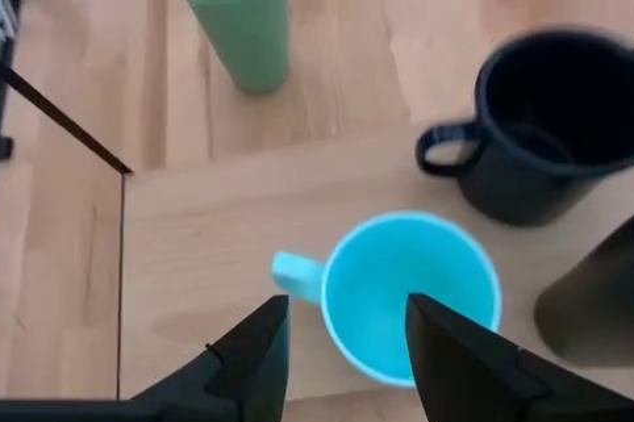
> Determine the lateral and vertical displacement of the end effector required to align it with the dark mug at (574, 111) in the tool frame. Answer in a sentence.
You'd move 17.4 centimeters right and 3.6 centimeters up.
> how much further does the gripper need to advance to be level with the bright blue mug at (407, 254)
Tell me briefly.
Estimated 13.1 centimeters.
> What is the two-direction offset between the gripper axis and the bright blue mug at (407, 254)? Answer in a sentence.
Shift 4.8 centimeters right and 3.9 centimeters down.
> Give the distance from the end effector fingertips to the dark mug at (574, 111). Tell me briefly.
About 27.3 centimeters straight-line.
